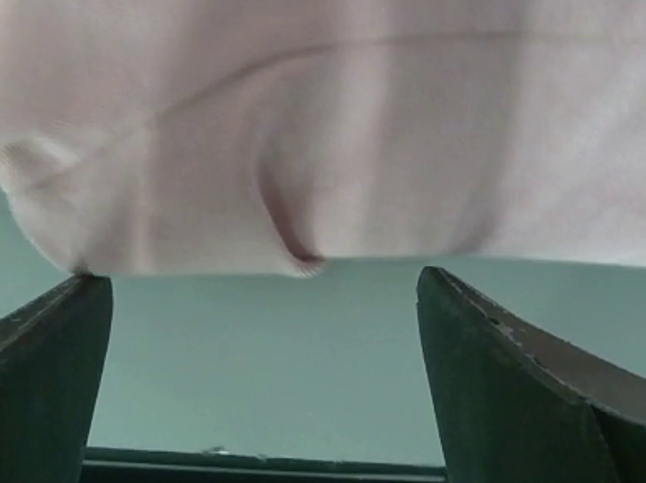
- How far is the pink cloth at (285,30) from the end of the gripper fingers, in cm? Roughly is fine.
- 6 cm.
